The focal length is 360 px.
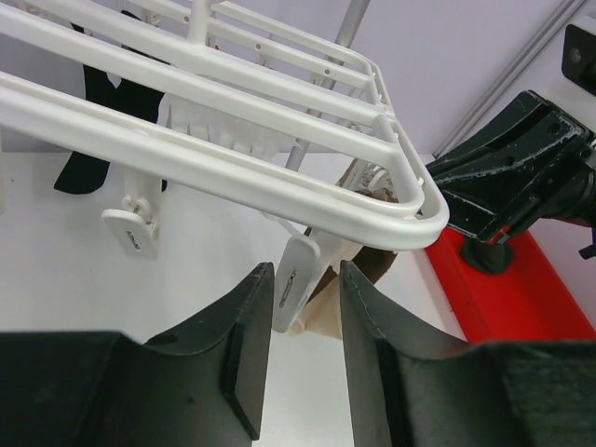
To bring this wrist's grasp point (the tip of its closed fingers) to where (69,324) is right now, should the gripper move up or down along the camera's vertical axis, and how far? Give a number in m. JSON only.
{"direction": "down", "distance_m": 0.117}

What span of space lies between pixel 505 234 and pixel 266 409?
404mm

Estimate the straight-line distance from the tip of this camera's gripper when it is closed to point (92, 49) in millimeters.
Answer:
182

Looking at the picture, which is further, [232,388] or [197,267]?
[197,267]

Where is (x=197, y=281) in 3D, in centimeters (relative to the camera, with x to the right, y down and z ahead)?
(-16.9, 9.3, 58.7)

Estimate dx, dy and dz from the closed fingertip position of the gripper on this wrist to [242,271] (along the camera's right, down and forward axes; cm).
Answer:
(-10.5, 6.2, 47.8)

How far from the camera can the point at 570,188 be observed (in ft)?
0.830

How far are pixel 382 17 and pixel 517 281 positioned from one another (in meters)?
0.671

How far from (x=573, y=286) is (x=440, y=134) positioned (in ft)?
1.646

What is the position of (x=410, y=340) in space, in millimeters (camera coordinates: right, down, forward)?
(21, 23, 72)

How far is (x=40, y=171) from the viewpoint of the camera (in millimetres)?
604

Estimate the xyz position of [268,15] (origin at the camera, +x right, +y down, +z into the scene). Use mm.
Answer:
(-55, -334, 578)

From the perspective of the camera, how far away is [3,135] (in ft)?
1.927

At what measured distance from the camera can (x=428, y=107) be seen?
2.989 ft

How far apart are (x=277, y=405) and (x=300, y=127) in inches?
17.52

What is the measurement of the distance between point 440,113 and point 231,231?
0.643m

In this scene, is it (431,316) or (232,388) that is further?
(431,316)

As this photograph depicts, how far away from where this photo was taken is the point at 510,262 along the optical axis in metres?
0.877

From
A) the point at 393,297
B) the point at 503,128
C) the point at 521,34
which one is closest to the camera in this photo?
the point at 503,128

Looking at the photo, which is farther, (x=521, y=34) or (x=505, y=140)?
(x=521, y=34)

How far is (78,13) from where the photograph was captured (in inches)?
9.71

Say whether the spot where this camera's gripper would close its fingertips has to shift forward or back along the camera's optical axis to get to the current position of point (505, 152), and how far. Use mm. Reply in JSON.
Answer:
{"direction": "forward", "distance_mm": 100}

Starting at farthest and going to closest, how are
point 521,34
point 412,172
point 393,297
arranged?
1. point 521,34
2. point 393,297
3. point 412,172

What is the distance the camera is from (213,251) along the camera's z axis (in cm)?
63.0

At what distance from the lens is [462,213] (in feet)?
0.896

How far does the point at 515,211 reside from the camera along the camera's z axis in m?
0.263

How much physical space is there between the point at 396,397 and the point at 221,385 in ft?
0.093
